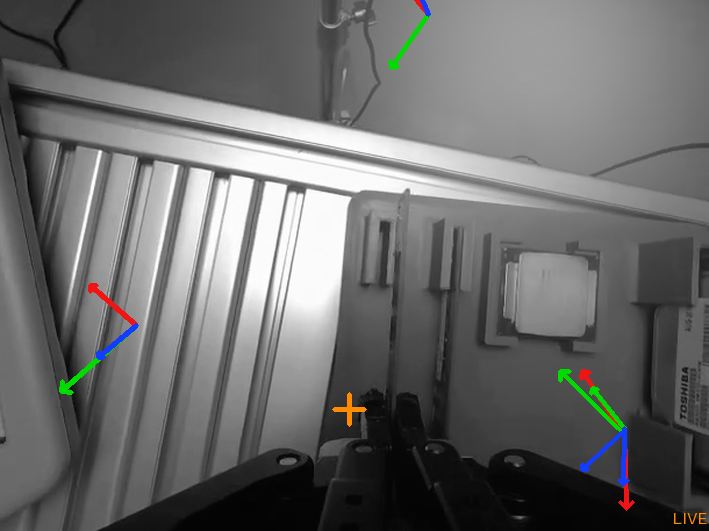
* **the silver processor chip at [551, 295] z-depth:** 22.7 centimeters
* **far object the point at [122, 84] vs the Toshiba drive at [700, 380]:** the point at [122, 84]
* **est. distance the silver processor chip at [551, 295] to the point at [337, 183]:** 12.3 centimeters
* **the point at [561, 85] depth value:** 121.0 centimeters
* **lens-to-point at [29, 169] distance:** 23.2 centimeters
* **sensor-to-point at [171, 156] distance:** 23.9 centimeters
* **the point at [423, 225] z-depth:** 23.5 centimeters
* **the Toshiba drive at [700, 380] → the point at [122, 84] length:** 31.6 centimeters
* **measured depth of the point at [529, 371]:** 23.6 centimeters
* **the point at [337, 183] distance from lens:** 24.6 centimeters
